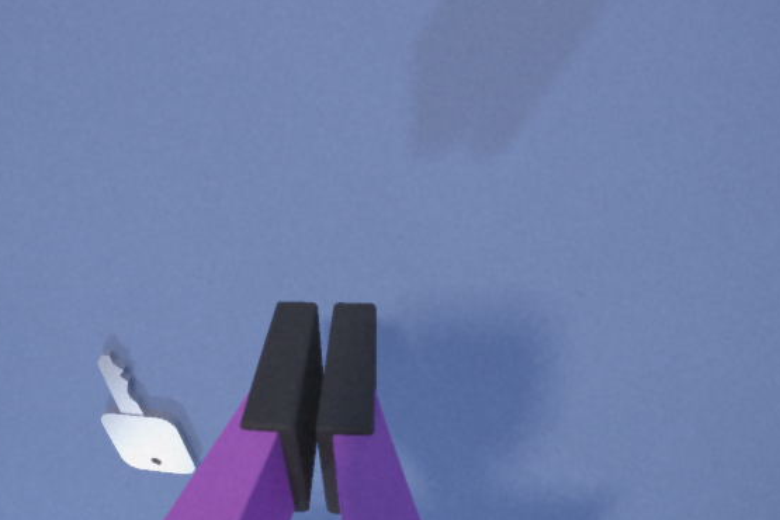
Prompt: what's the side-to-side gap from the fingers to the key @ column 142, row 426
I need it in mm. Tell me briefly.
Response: Probably 62 mm left.

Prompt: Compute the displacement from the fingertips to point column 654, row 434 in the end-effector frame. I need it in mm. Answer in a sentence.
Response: I'd say 98 mm right, 63 mm down and 23 mm forward.

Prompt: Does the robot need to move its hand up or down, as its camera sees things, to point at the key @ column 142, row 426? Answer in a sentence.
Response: It has to go down to point at the key @ column 142, row 426.

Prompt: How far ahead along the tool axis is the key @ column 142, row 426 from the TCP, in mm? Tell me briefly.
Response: Close to 19 mm.

